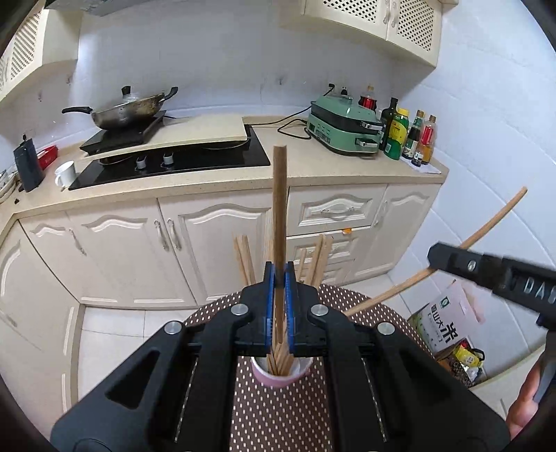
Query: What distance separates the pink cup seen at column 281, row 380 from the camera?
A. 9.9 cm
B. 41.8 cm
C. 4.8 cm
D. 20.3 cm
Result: D. 20.3 cm
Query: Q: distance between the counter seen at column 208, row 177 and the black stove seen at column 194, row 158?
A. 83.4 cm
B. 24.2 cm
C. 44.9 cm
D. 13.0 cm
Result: D. 13.0 cm
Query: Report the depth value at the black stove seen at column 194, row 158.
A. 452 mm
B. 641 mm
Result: B. 641 mm
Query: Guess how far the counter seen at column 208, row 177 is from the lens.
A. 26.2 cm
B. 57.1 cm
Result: B. 57.1 cm
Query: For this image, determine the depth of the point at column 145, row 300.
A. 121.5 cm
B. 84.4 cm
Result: B. 84.4 cm
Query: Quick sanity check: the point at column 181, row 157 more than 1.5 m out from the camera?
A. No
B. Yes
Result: A. No
